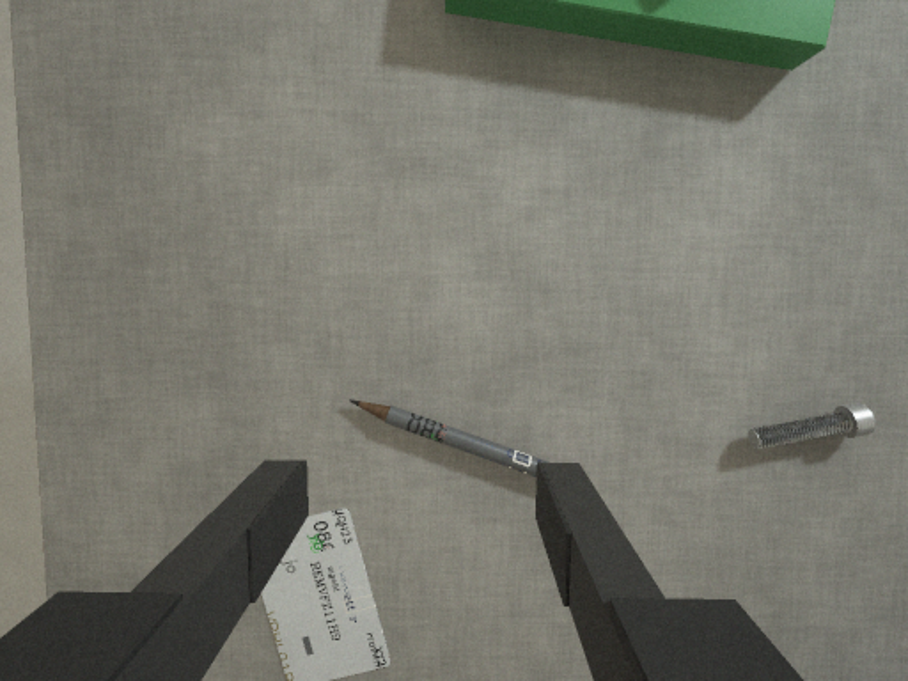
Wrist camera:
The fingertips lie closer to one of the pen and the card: the pen.
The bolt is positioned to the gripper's right.
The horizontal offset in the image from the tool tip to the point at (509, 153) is 3.5 cm right.
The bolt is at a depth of 24.8 cm.
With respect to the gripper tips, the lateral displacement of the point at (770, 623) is 17.0 cm right.
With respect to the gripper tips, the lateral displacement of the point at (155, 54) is 12.9 cm left.
